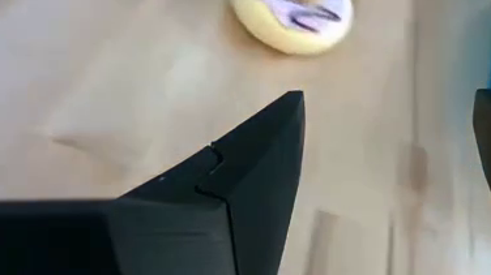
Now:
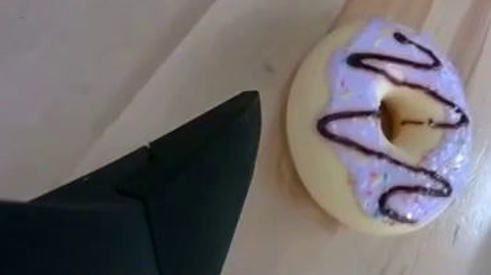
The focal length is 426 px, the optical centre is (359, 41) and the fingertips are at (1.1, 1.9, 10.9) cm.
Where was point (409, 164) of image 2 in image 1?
[308, 6]
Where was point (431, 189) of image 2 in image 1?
[324, 16]
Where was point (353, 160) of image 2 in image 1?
[270, 0]
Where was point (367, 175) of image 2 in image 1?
[279, 6]
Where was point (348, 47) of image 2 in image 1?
out of view
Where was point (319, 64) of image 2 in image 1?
out of view
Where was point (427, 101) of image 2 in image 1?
out of view
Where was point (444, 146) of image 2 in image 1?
out of view
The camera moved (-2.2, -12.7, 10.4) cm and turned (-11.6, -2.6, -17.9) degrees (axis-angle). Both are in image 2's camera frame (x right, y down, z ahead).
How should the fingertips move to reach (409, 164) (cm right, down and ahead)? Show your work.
Same point in image 1: (308, 6)
Lens distortion: small
With the camera's turn undone = (308, 6) rotated by (11.6, 2.6, 17.9) degrees = (353, -94)
Disparity in y = -94 − 164 = -258 px
Pixels from centre = -94 − 41 = -135 px
Depth = (focal length × move down − pixels from centre × move ahead) / disparity = (426 × (-12.7) − (-135) × 10.4) / (-258) = (-5410.2 − (-1404)) / (-258) = -4006.2 / (-258) = 15.5 cm
Right of the camera = (x − centre x) × depth / focal length = (409 − 359) × 15.5 / 426 = 1.8 cm
Down from the camera = (y − centre y) × depth / focal length = (164 − 41) × 15.5 / 426 = 4.5 cm
Offset = (right, down, depth) − fingertips = (1.8, 4.5, 15.5) − (1.1, 1.9, 10.9) = (0.7, 2.6, 4.6) cm
Is that point where the fingertips would close? no
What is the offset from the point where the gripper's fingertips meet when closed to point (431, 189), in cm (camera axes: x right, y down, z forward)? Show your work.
Same point in image 1: (324, 16)
Lens distortion: small
With the camera's turn undone = (324, 16) rotated by (11.6, 2.6, 17.9) degrees = (366, -78)
Disparity in y = -78 − 189 = -267 px
Pixels from centre = -78 − 41 = -119 px
Depth = (focal length × move down − pixels from centre × move ahead) / disparity = (426 × (-12.7) − (-119) × 10.4) / (-267) = (-5410.2 − (-1237.6)) / (-267) = -4172.6 / (-267) = 15.6 cm
Right of the camera = (x − centre x) × depth / focal length = (431 − 359) × 15.6 / 426 = 2.6 cm
Down from the camera = (y − centre y) × depth / focal length = (189 − 41) × 15.6 / 426 = 5.4 cm
Offset = (right, down, depth) − fingertips = (2.6, 5.4, 15.6) − (1.1, 1.9, 10.9) = (1.5, 3.5, 4.7) cm
Is that point where the fingertips would close? no
